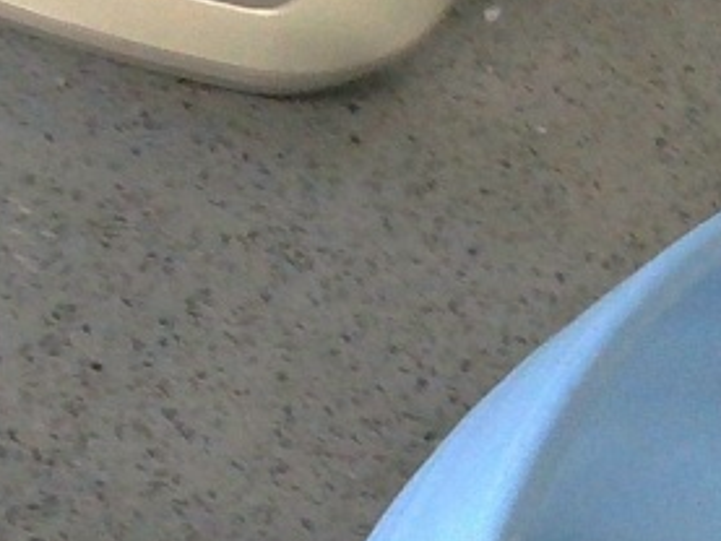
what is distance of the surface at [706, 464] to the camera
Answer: Looks like 5.3 inches.
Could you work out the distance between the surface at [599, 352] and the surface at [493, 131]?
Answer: Around 7.4 inches.
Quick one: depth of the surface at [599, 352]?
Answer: The depth is 3.1 inches.
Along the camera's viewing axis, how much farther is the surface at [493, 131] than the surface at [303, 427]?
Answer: The surface at [493, 131] is 1.8 inches farther back.
